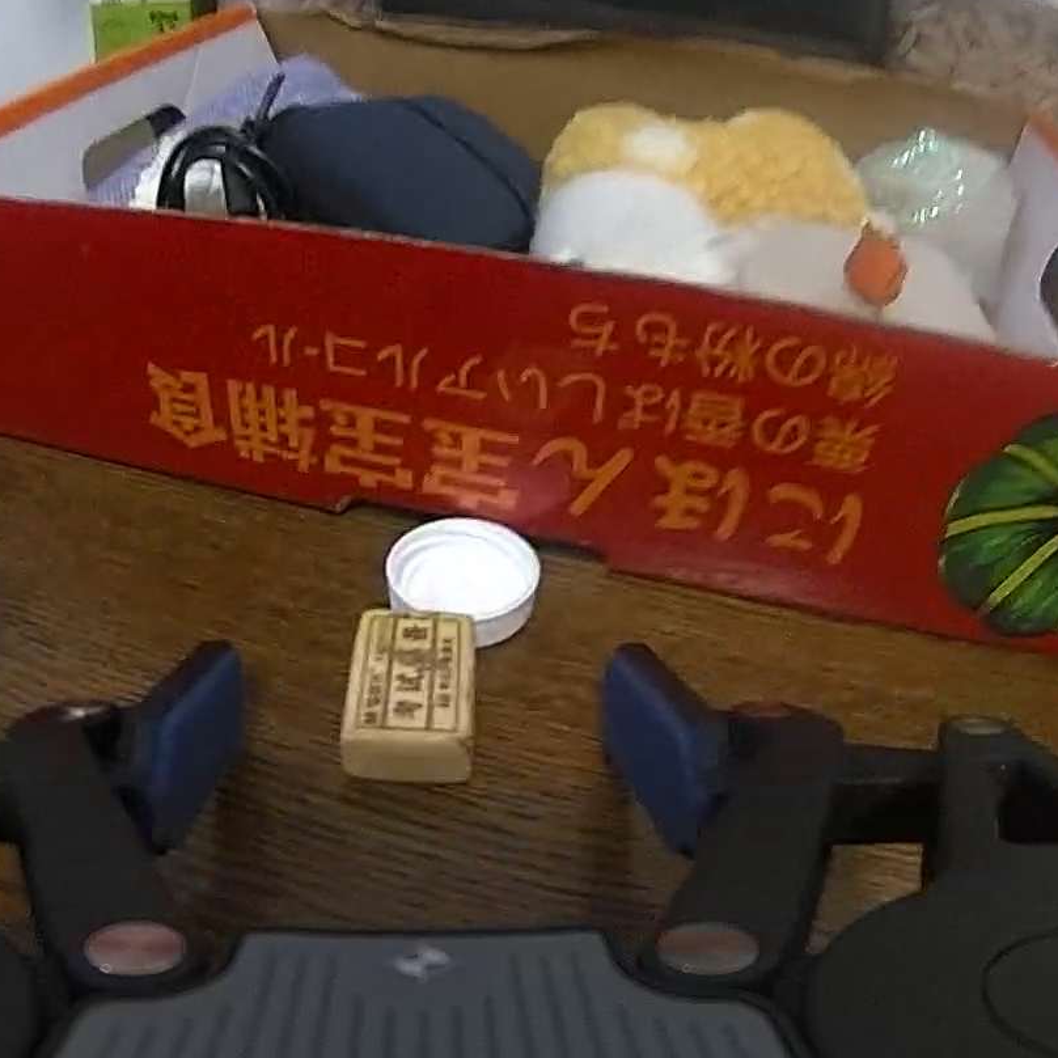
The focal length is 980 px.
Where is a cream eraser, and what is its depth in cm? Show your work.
Position in the image: (413, 665)
Edges: (346, 694), (473, 700)
Size in pixels = √((473 − 346)² + (700 − 694)²) = 127 px
Real size ≈ 2.2 cm
Distance = focal length × real size ÷ size in pixels = 980 × 2.2 ÷ 127 = 17.0 cm
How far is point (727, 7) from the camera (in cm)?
43.4
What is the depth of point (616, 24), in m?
0.46
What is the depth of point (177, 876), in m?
0.14
